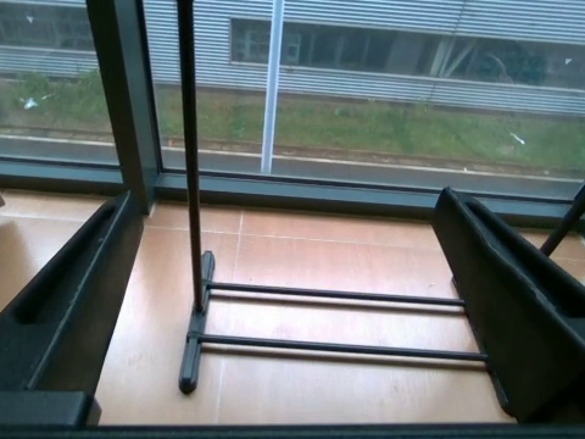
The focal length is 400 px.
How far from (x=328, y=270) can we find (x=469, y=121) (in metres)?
0.633

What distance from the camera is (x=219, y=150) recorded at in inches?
51.88

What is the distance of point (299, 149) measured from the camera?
4.336 ft

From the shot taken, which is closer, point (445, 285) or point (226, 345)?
point (226, 345)

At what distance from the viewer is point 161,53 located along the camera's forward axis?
109.7cm

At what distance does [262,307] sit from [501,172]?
944mm

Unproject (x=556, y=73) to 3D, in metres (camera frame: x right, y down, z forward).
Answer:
(0.739, -0.410, 1.171)

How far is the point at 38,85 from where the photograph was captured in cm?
114.8

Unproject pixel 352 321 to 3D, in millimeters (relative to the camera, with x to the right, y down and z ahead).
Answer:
(162, 278, 1107)

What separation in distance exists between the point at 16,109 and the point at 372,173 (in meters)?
1.191

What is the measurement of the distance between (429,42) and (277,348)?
0.906 metres

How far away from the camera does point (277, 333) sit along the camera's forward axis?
41.09 inches

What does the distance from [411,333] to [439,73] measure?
732mm

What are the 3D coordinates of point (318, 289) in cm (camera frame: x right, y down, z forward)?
(7.1, 19.7, 113.5)

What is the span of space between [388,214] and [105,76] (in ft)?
3.298

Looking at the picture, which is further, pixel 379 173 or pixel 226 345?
pixel 379 173

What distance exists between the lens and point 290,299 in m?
1.133

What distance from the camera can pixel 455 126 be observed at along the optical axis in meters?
1.280

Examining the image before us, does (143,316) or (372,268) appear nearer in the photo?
(143,316)

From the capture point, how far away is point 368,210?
4.729 feet

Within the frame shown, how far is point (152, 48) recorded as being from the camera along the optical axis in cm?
109.0
